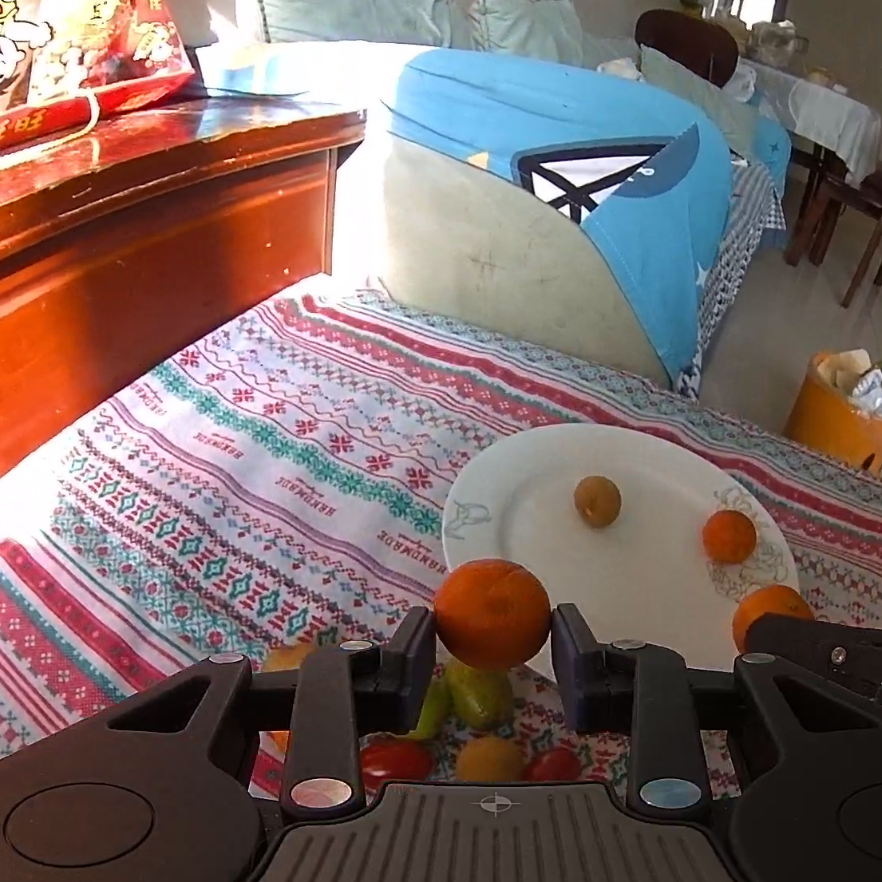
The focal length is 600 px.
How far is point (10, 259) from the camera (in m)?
0.218
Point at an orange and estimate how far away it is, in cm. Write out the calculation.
Position in the image: (489, 607)
Edge pixels: (491, 559), (491, 669)
Apparent span = 669 - 559 = 110 px
Physical span ≈ 2.7 cm
Depth = focal length · physical span / apparent span = 600 · 2.7 / 110 = 14.7 cm
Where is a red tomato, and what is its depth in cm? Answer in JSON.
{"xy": [556, 765], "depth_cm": 21.5}
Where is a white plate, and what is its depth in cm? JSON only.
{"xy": [640, 579], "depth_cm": 30.6}
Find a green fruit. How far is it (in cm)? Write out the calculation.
Position in the image: (480, 694)
Edge pixels: (450, 694), (512, 694)
Apparent span = 512 - 450 = 62 px
Physical span ≈ 2.5 cm
Depth = focal length · physical span / apparent span = 600 · 2.5 / 62 = 24.2 cm
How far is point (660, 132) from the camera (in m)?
0.346
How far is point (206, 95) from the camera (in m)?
0.462
